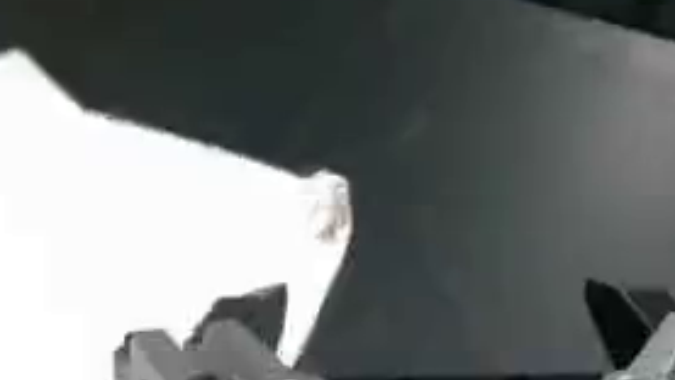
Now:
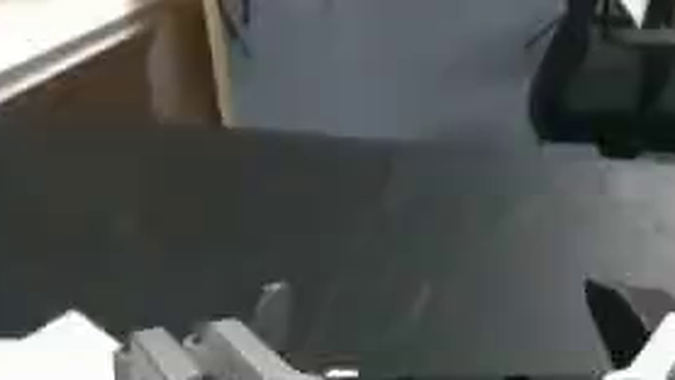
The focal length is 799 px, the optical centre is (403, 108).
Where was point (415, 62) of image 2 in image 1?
out of view
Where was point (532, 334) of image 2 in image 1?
[537, 181]
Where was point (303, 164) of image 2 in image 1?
out of view
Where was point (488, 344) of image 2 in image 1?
[487, 181]
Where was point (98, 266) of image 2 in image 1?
[44, 21]
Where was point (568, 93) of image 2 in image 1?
out of view
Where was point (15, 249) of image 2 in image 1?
out of view
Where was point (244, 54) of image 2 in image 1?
out of view
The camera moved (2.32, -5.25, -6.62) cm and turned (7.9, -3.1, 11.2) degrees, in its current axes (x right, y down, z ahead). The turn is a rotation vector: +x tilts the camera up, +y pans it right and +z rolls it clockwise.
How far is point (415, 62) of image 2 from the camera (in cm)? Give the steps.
Same point in image 1: out of view, so can't triangulate
Depth ≈ 332.8 cm
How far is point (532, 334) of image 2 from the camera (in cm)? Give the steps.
Same point in image 1: (537, 181)
Lens distortion: small
Without the rotation = (537, 181) rotated by (-7.9, 3.1, -11.2) degrees = (608, 262)
Disparity in x = 608 − 532 = 76 px
Pixels from centre = 608 − 403 = 205 px
Depth = (focal length × move right − pixels from centre × move ahead) / disparity = (799 × 2.32 − 205 × (-6.62)) / 76 = (1853.68 − (-1357.1)) / 76 = 3210.78 / 76 = 42.2 cm
